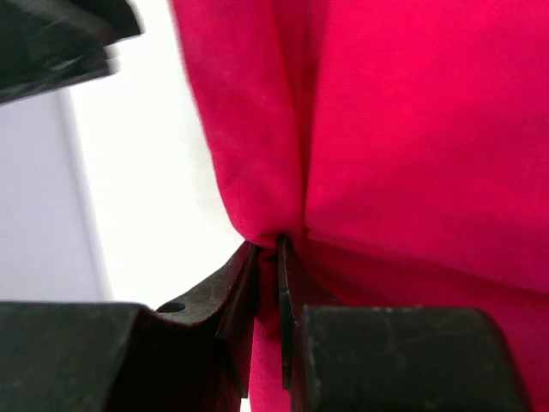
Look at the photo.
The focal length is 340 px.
Q1. Relative to the camera, is pixel (87,258) nearer than pixel (39,99)? Answer yes or no.
A1. no

Q2. dist pixel (107,57) to pixel (496,24)? Answer in mm.
A2. about 98 millimetres

Q3. Quick one: how much further out is pixel (268,250) than pixel (496,24)? Answer in mm.
A3. about 56 millimetres

Q4. does pixel (444,300) exceed 76 millimetres in distance from the camera
Answer yes or no.
A4. yes

Q5. Say how far pixel (479,54) is from pixel (39,99). Answer in mm.
A5. about 531 millimetres

Q6. From the camera, how far is pixel (107,57)? Answer in mm.
A6. about 93 millimetres

